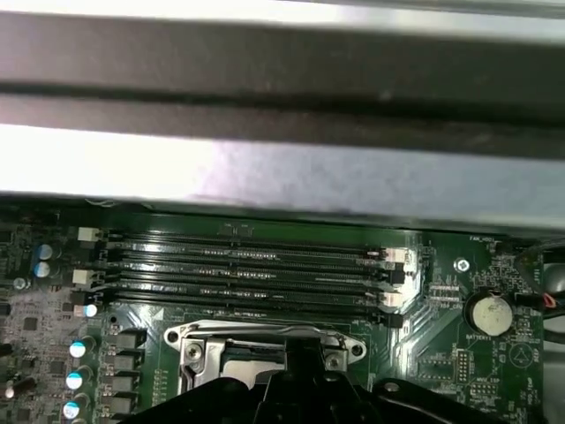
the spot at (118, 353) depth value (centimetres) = 18
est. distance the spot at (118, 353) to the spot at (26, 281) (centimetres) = 6
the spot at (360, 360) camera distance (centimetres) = 18
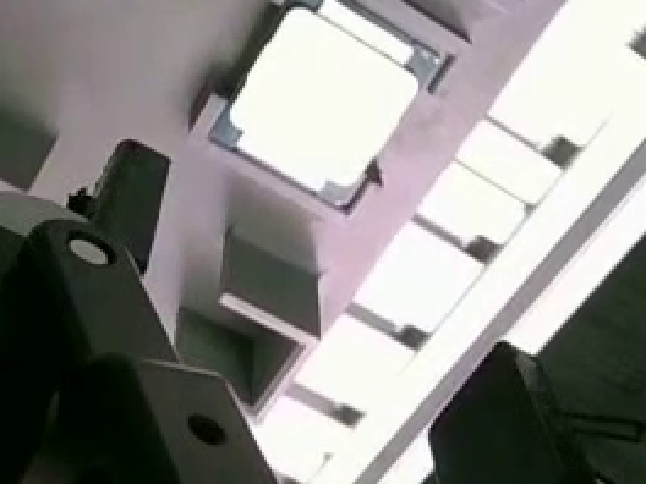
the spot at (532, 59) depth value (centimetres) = 30
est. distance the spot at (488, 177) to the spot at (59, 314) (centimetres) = 23
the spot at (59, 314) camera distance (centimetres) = 10
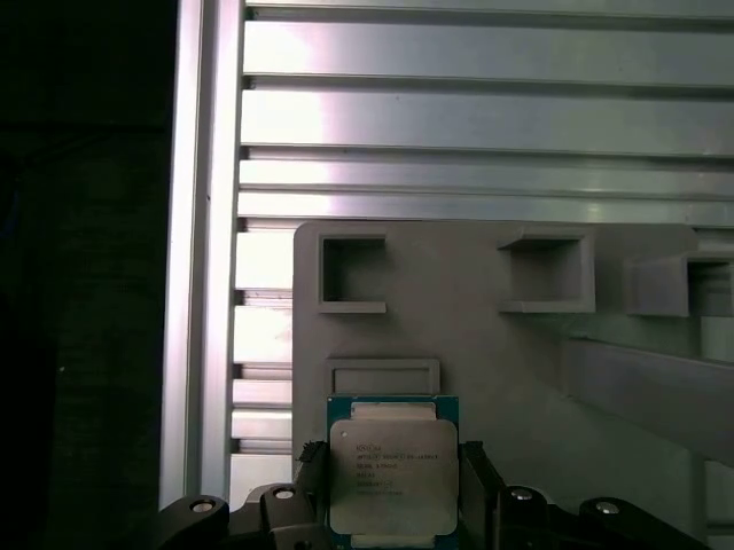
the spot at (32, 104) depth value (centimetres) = 109
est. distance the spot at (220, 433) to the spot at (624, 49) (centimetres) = 31
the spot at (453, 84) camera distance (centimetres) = 25
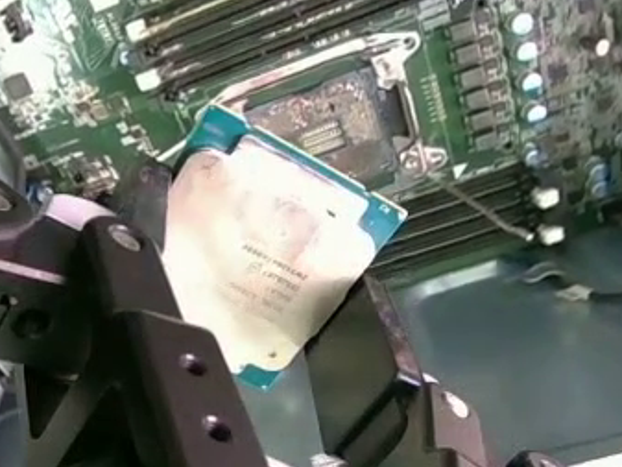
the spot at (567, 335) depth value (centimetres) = 33
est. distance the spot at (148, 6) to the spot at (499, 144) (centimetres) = 17
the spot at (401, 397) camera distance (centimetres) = 13
